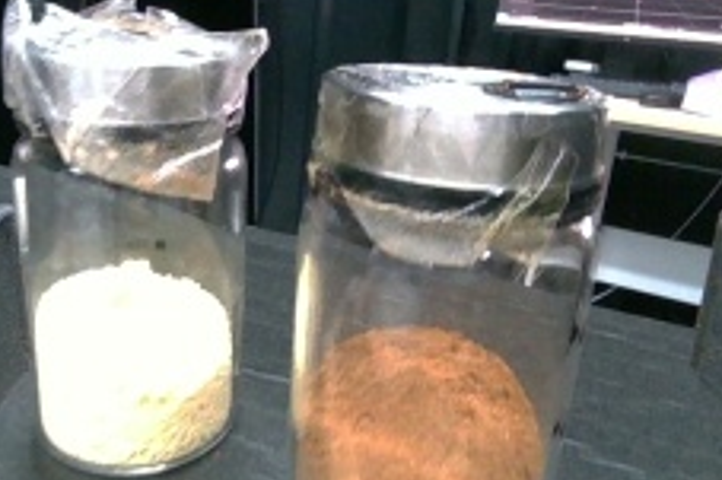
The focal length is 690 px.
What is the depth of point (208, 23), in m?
1.395
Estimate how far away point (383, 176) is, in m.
0.114
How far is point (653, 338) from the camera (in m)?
0.259
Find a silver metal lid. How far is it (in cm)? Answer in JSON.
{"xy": [437, 125], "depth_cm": 10.9}
